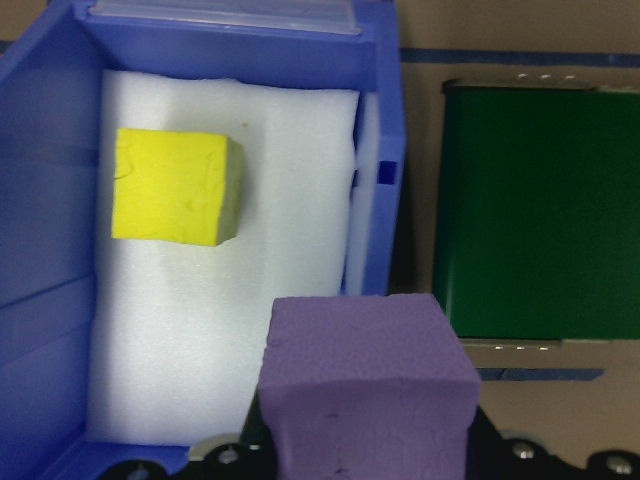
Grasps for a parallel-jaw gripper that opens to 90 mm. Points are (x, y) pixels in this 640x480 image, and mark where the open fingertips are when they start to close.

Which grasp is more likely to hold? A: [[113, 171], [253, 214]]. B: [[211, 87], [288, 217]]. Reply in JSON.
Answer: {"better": "A", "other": "slips"}

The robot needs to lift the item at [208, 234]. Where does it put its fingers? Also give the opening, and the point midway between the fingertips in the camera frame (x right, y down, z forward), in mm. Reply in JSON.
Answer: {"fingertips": [[181, 253], [199, 120]], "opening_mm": 82, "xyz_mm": [-81, -32, 282]}

